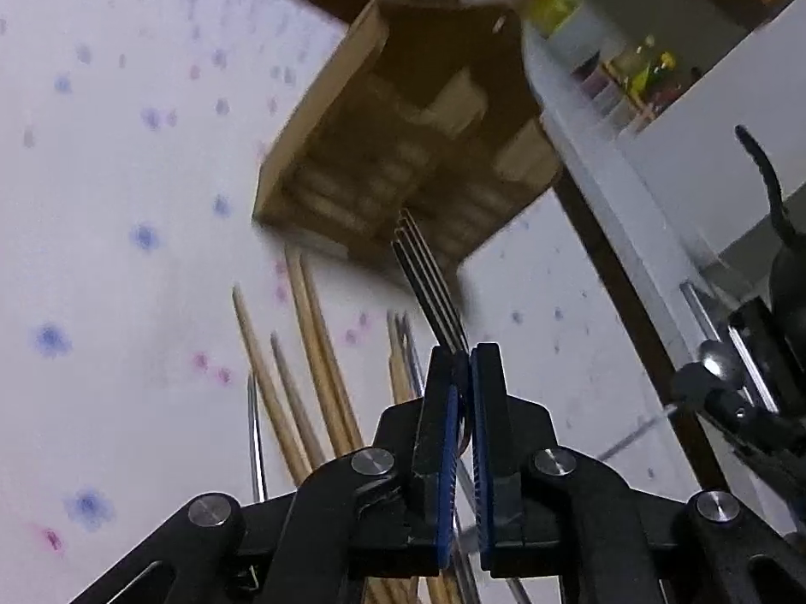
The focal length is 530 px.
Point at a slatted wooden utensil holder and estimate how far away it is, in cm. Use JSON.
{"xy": [353, 145], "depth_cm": 28.5}
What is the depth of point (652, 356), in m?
0.59
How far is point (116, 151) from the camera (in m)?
0.26
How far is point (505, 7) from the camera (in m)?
0.31
